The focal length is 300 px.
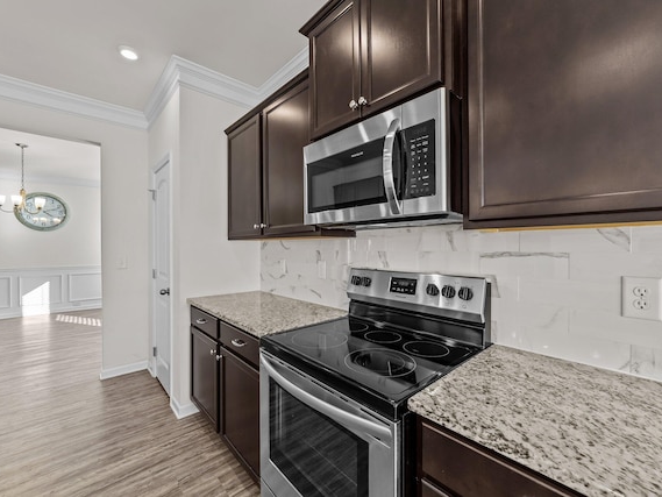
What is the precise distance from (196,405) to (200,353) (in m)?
0.48

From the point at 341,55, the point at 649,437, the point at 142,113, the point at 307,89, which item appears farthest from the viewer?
the point at 142,113

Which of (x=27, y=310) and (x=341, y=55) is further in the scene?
(x=27, y=310)

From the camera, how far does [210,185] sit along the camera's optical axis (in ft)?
8.20

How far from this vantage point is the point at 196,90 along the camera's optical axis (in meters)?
2.39

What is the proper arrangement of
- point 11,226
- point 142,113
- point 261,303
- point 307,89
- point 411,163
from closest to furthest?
point 411,163, point 307,89, point 261,303, point 142,113, point 11,226

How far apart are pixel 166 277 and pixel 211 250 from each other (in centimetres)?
57

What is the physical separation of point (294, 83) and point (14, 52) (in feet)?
6.95

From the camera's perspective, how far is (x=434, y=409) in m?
0.78

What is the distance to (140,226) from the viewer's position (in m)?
3.24

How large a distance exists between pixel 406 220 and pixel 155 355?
9.84 feet

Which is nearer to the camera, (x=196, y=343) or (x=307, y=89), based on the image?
(x=307, y=89)

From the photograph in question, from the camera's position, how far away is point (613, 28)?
2.43 ft

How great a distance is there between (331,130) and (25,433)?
2.94 m

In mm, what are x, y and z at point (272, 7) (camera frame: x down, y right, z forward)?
(-1401, -340, 1755)

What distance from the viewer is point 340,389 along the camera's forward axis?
3.29 feet

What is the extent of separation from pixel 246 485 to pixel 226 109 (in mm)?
2709

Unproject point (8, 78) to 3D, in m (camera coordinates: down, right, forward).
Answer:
(-1.39, -2.63, 2.45)

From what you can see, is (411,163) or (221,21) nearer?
(411,163)

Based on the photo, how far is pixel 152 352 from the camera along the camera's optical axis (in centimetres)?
311

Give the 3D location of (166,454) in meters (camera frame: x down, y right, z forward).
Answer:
(1.31, -1.05, 1.92)

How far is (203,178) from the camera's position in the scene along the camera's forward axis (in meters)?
2.45

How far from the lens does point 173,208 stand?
2369mm
